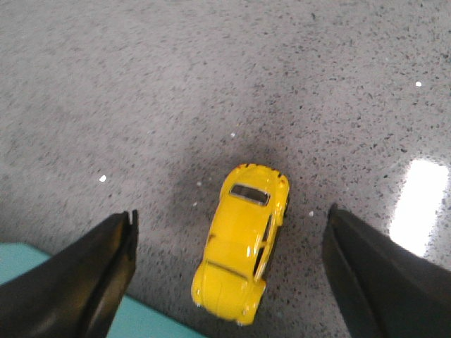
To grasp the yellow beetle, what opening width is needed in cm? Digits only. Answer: 4.3
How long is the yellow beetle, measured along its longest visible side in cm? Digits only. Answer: 10.3
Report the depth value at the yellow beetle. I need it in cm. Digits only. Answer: 21.9
